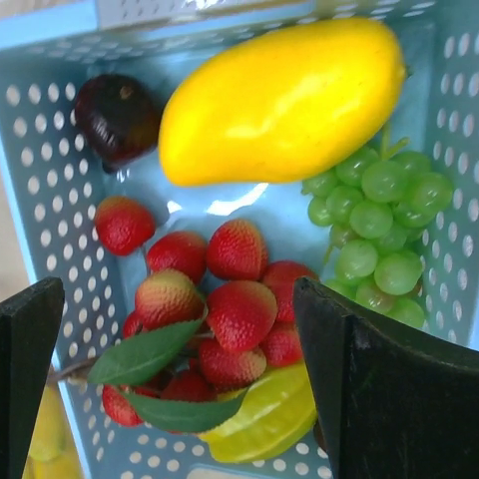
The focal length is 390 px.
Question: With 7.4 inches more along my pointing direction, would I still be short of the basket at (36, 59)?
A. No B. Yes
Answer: A. No

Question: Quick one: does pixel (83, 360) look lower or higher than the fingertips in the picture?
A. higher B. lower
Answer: B. lower

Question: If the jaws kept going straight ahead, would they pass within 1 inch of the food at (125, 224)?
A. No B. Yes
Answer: A. No

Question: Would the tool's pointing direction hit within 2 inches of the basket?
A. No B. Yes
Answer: A. No

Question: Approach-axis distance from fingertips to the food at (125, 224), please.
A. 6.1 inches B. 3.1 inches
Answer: B. 3.1 inches

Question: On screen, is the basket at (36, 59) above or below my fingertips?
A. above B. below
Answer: A. above

